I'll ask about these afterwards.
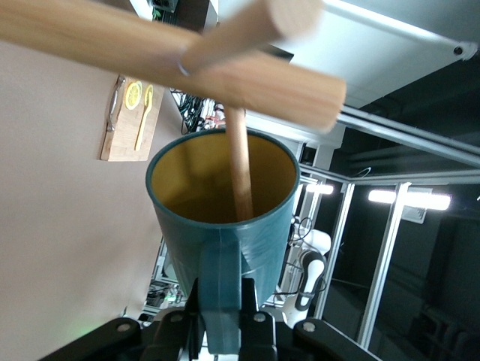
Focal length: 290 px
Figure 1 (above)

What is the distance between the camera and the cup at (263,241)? 13.8 cm.
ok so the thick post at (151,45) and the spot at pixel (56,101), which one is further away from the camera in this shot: The spot at pixel (56,101).
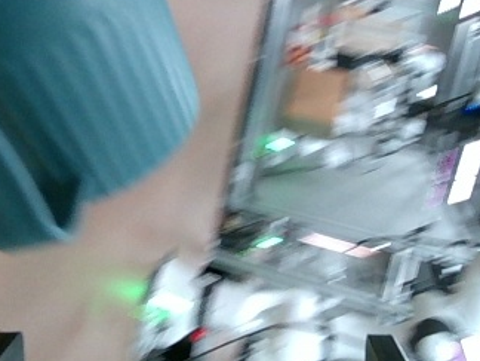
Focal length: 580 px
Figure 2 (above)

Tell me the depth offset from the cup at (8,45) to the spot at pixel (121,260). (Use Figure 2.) 88.3 cm.
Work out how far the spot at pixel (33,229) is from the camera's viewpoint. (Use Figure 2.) 13.6 cm.
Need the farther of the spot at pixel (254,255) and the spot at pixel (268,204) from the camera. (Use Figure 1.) The spot at pixel (268,204).
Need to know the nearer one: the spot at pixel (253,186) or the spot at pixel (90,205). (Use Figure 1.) The spot at pixel (253,186).
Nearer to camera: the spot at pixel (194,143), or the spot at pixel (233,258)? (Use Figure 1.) The spot at pixel (233,258).
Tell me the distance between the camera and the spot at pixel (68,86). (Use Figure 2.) 13.5 cm.
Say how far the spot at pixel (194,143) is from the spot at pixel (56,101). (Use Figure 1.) 27.1 cm.
